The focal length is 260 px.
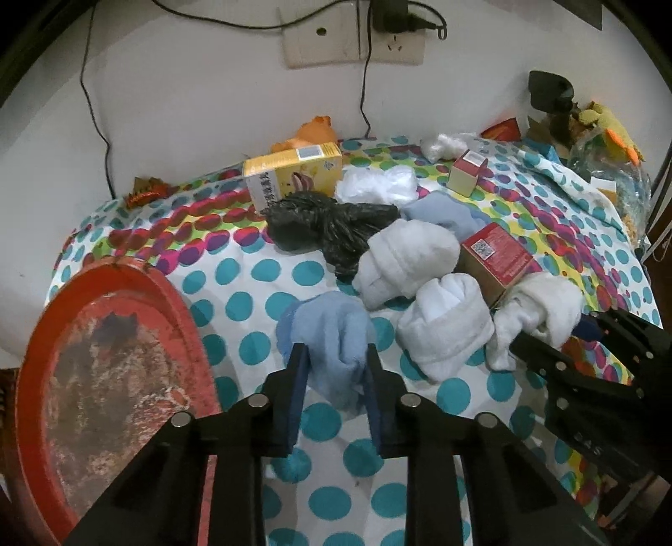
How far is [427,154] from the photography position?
27.3 cm

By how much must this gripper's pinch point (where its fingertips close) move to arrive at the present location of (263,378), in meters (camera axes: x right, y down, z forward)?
(-0.046, 0.026, 0.025)

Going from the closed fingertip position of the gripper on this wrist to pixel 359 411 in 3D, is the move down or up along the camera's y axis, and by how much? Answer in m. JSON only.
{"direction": "down", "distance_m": 0.041}

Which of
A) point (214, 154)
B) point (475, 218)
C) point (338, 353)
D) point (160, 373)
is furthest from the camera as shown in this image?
point (214, 154)

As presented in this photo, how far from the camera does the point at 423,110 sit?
29.0 cm

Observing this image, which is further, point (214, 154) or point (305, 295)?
point (214, 154)

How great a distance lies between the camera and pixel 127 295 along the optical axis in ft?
0.638

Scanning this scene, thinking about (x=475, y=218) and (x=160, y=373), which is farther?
(x=475, y=218)

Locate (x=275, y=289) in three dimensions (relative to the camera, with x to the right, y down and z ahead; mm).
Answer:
(-45, 3, 192)

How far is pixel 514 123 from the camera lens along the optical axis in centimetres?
29.5

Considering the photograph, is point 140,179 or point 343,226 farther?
point 140,179

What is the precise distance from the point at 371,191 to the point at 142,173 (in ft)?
1.042

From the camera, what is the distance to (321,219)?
18.3 centimetres

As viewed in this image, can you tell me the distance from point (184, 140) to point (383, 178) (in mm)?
258

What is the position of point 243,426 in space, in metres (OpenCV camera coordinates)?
(-0.028, 0.043, 0.066)

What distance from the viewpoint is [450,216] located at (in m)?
0.172

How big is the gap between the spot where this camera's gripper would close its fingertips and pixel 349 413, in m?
0.044

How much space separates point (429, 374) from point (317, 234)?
12.5cm

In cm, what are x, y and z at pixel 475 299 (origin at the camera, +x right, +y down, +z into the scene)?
(7.8, 0.8, 12.9)

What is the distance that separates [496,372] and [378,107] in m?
0.328

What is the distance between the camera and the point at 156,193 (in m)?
0.274

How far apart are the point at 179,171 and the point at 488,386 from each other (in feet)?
1.360

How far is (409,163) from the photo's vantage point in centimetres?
27.9

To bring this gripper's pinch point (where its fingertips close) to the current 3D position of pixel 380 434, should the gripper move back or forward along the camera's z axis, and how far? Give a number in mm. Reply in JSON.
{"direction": "back", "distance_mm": 62}

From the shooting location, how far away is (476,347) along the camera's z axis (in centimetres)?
13.1

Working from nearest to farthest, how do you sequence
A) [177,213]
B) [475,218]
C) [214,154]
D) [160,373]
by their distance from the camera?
[160,373] < [475,218] < [177,213] < [214,154]

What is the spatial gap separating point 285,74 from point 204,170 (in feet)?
0.548
